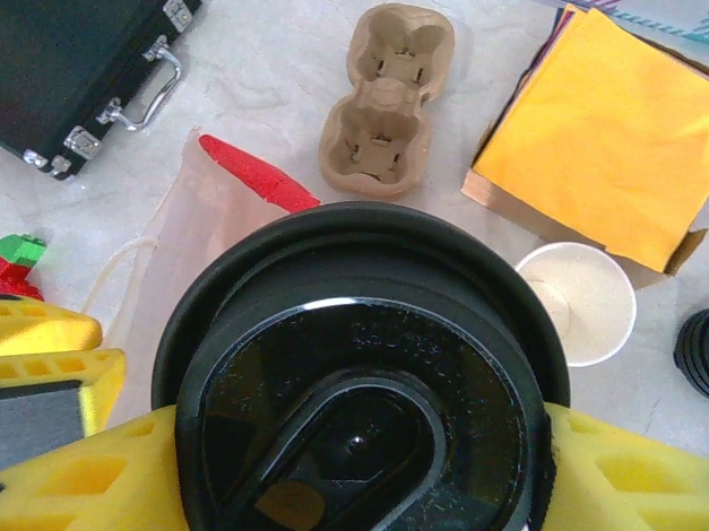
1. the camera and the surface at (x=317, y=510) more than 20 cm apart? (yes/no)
no
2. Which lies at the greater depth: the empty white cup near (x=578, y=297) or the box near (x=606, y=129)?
Measured from the camera, the farther of the empty white cup near (x=578, y=297) and the box near (x=606, y=129) is the box.
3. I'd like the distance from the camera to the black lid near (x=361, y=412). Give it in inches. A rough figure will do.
From where the picture was taken, the black lid near (x=361, y=412) is about 3 in away.
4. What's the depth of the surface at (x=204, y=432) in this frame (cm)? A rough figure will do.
The surface at (x=204, y=432) is at a depth of 8 cm.
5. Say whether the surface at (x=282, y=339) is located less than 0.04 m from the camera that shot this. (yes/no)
no
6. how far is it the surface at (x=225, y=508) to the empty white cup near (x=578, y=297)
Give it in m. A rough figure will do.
The surface at (x=225, y=508) and the empty white cup near (x=578, y=297) sit about 0.36 m from each other.
